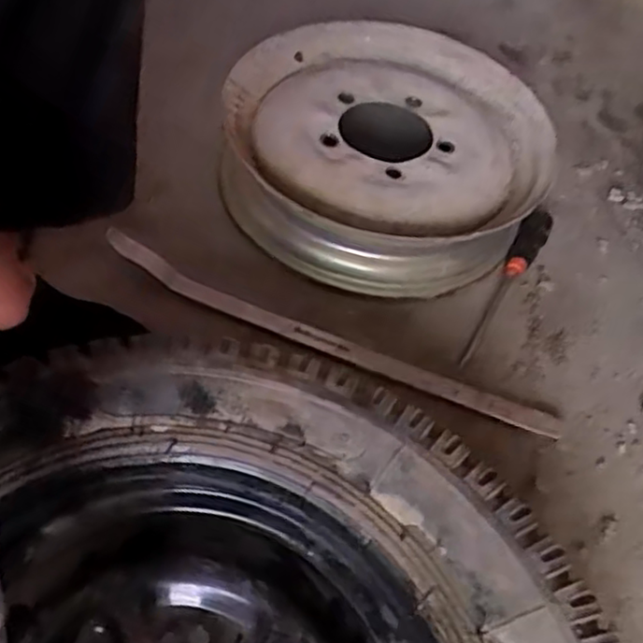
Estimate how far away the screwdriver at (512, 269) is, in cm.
74.3
